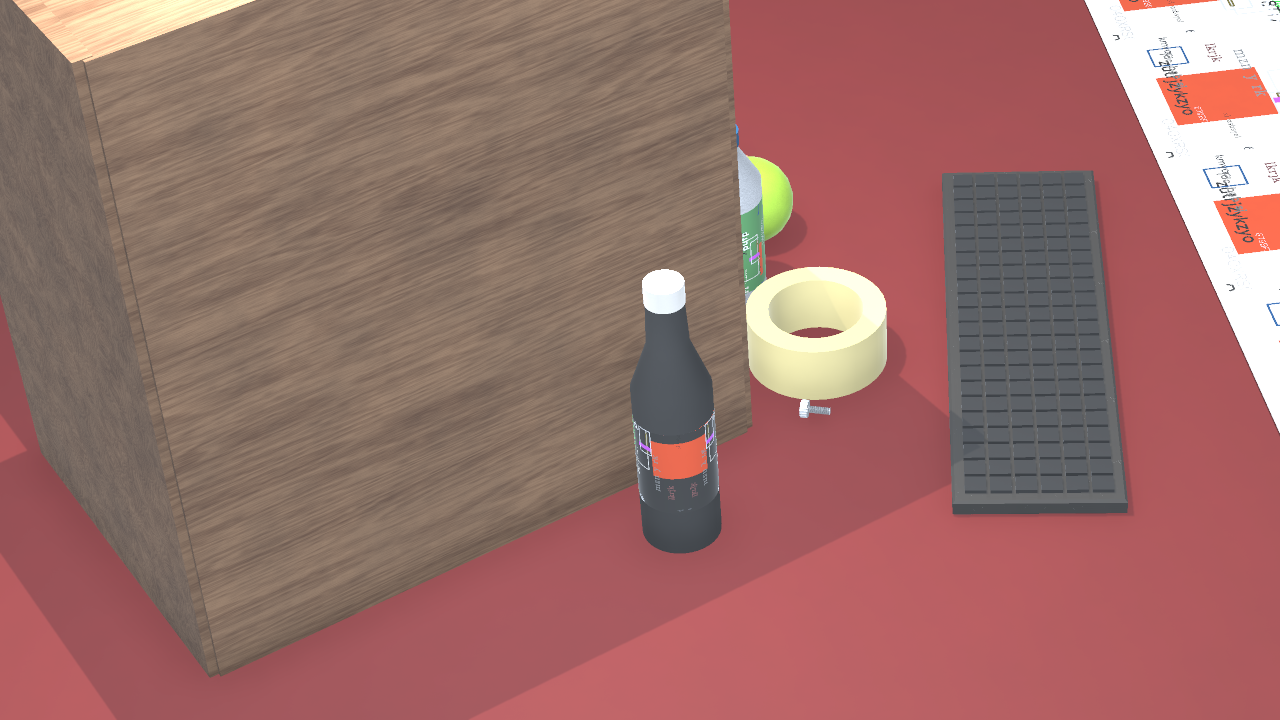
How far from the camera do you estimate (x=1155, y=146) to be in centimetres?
385.5

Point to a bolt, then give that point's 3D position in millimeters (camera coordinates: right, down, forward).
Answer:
[811, 409], at (135, 39, 2233)

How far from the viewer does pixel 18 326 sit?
7.079 ft

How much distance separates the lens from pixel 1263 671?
6.519 ft

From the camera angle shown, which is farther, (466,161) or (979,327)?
(979,327)

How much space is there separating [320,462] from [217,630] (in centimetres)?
14.6

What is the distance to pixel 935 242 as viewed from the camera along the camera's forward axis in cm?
241.0

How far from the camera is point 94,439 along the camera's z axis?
6.824ft

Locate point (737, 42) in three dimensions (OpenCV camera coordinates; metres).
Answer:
(0.092, -0.299, 2.680)

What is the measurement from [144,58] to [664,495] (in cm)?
54.8

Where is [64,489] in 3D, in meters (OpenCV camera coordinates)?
(-0.452, 0.102, 2.231)

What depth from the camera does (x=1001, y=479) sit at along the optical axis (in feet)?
7.019

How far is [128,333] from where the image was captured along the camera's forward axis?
1867 mm

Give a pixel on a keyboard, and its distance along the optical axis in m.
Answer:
(1029, 347), 2.267 m

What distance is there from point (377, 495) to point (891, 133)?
71.2 centimetres

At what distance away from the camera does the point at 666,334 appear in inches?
79.30

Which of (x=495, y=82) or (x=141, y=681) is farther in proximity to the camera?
(x=141, y=681)

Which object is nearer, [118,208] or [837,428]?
[118,208]

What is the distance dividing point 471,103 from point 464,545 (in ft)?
1.234
